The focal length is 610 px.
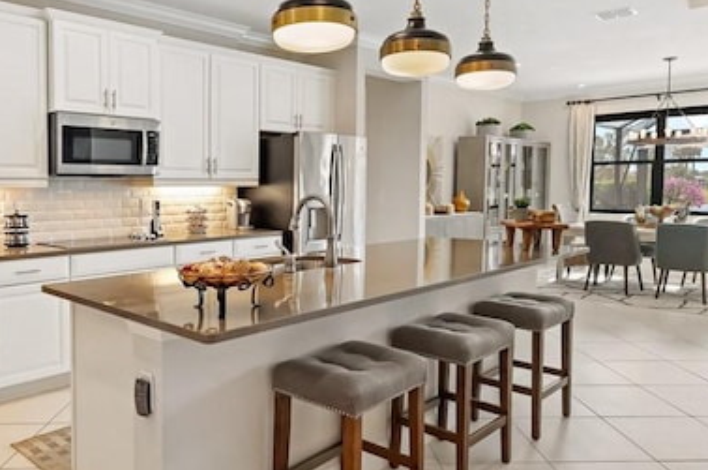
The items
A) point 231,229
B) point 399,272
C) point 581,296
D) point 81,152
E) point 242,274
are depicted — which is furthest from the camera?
point 581,296

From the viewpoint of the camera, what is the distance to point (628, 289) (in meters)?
7.61

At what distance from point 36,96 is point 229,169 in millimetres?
1641

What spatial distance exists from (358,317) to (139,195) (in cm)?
283

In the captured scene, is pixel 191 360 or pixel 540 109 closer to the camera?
pixel 191 360

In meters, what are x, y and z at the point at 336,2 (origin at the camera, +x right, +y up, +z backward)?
(-0.07, 0.87, -2.30)

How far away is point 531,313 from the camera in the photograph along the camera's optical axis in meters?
3.14

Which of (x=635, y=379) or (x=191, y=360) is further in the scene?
(x=635, y=379)

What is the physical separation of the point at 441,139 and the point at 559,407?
5.40 meters

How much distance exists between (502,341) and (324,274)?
0.86 metres

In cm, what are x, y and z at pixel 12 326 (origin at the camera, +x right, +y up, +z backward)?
(-198, -53, -339)

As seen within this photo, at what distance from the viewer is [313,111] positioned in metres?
5.68

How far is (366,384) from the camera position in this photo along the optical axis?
1986 mm

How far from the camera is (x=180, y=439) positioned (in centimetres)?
192

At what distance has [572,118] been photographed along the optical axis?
9740 mm

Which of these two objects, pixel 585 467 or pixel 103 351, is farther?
pixel 585 467

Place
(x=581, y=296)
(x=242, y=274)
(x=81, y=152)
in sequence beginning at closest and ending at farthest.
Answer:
1. (x=242, y=274)
2. (x=81, y=152)
3. (x=581, y=296)

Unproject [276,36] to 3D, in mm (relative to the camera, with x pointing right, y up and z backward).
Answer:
(-326, 818, -2514)

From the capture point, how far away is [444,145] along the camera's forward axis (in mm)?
8639

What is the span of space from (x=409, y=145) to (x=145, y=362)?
504 cm

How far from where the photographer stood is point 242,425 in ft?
7.02

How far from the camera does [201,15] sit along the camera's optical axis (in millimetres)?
4944

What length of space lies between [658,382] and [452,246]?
1701 millimetres
